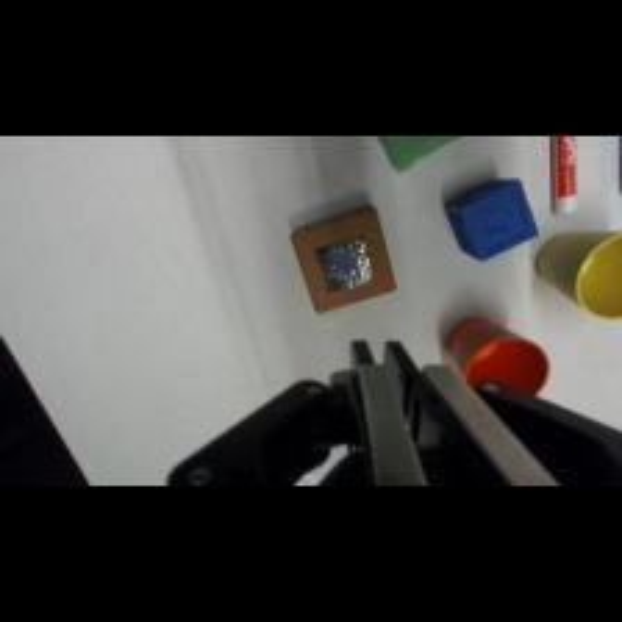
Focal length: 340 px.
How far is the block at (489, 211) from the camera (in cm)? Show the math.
Physical size ≈ 6.4 cm
Endpoints: (480, 189), (506, 250)
Size in pixels = √((506 - 480)² + (250 - 189)²) = 66 px
Depth = focal length × physical size / size in pixels = 340 × 6.4 / 66 = 33.0 cm
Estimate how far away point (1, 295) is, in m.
0.414
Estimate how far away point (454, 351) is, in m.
0.384
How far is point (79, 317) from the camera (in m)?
0.420
